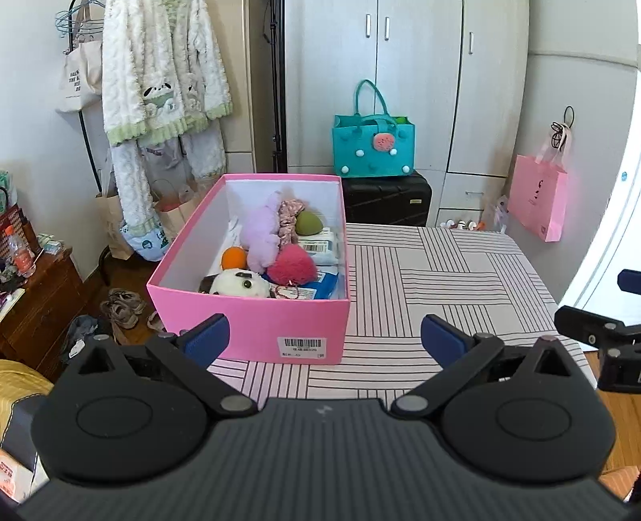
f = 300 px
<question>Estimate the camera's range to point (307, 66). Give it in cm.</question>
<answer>98.4</answer>
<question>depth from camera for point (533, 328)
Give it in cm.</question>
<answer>35.4</answer>
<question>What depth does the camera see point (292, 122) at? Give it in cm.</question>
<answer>111.4</answer>
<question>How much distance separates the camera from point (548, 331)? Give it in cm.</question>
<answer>34.7</answer>
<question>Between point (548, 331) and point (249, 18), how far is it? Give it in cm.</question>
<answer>140.9</answer>
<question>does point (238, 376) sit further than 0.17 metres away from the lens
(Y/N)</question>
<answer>Y.</answer>
